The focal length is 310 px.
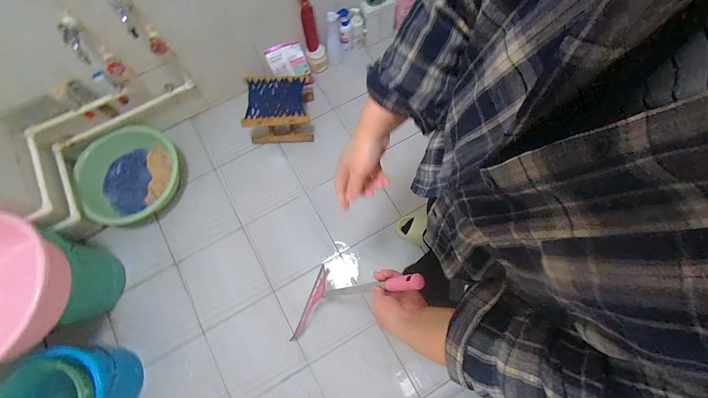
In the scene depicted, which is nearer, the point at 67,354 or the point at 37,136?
the point at 67,354

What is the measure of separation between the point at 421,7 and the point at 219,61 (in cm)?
128.1

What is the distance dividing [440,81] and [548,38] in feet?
0.648

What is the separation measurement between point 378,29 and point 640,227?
1770 millimetres

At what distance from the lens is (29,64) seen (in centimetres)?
101.2

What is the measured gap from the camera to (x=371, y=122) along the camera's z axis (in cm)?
42.8

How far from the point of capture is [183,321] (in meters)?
1.327

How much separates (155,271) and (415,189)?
1.318 m

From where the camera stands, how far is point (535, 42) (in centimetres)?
22.5

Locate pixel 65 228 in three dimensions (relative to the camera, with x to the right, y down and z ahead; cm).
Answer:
(-113.7, 11.6, 121.6)

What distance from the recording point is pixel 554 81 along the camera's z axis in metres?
0.200

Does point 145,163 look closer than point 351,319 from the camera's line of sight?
No

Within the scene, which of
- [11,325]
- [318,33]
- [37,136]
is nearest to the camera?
[11,325]

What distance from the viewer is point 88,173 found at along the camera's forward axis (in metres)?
1.305

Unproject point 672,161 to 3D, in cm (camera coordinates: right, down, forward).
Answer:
(16.6, -2.0, 16.1)

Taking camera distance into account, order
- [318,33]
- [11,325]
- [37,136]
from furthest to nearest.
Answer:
[318,33]
[37,136]
[11,325]

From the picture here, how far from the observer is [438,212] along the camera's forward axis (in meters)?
0.441

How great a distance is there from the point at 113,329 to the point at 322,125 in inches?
49.59

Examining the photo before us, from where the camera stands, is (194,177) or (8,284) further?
(194,177)

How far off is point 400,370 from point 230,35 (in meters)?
1.546

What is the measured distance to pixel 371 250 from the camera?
54.50 inches

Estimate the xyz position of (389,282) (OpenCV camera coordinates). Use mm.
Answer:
(54, 128, 471)

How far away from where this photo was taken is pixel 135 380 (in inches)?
47.21
